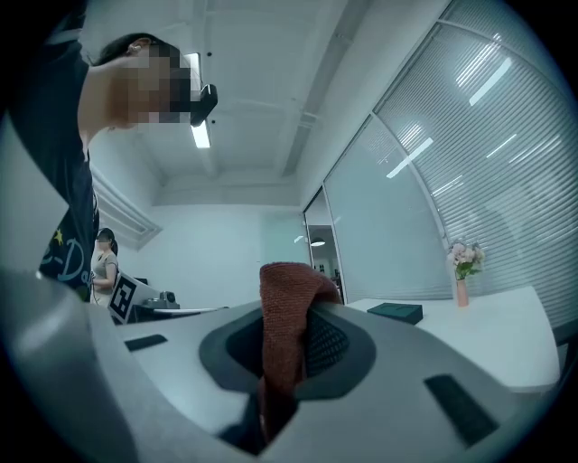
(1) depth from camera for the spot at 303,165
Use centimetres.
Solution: Around 288 centimetres.
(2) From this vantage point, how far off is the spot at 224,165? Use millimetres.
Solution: Roughly 2902 millimetres from the viewpoint.
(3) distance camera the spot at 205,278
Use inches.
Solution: Depth: 83 inches.
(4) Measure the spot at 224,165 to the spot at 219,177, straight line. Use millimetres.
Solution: Straight line: 303 millimetres.
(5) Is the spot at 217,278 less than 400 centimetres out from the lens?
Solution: yes
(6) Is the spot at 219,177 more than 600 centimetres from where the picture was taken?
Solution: no
